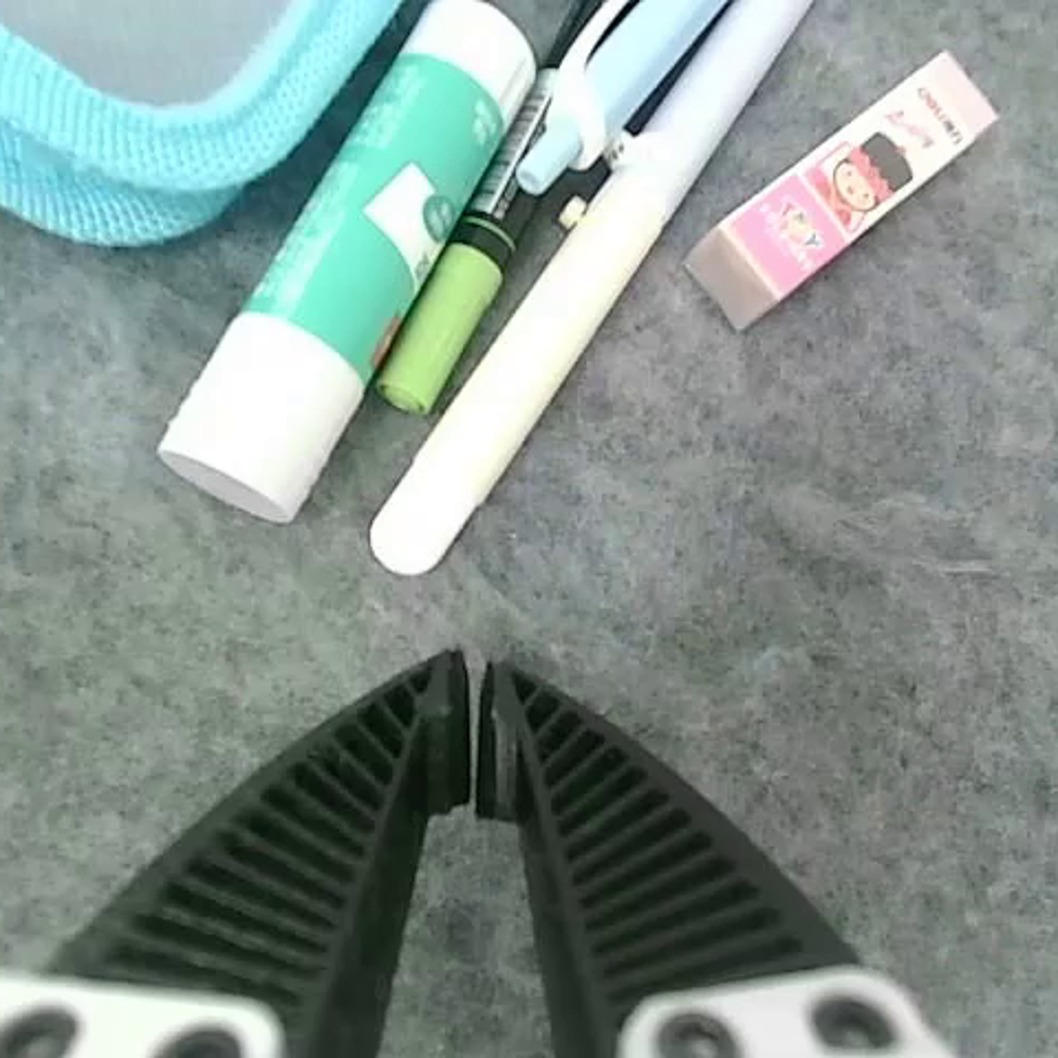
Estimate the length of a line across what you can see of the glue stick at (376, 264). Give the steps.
True size ~ 1.9 cm
Edge pixels: (297, 219), (420, 289)
Size in pixels = sqrt((420 - 297)**2 + (289 - 219)**2) = 142 px
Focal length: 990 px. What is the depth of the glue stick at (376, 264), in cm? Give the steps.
Distance from the camera = focal length * true size / size in pixels = 990 * 1.9 / 142 = 13.2 cm
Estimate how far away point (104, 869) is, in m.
0.132
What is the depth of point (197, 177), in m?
0.126
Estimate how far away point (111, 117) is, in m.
0.120
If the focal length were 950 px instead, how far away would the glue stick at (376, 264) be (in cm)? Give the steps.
Distance from the camera = focal length * true size / size in pixels = 950 * 1.9 / 142 = 12.7 cm
